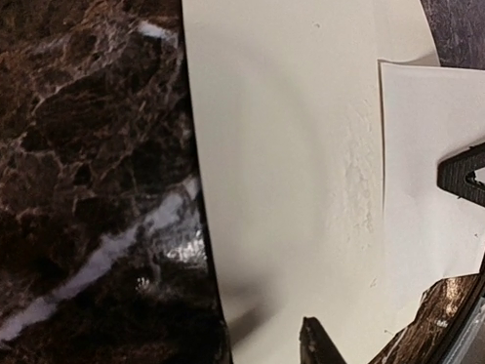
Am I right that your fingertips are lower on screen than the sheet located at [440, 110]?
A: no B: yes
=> B
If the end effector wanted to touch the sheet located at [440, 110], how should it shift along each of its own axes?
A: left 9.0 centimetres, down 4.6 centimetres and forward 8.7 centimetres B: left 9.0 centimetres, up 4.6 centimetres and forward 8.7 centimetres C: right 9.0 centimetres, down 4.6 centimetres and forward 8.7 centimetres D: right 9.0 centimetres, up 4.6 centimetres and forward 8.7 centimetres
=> D
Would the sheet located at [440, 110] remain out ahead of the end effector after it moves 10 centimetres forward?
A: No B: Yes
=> A
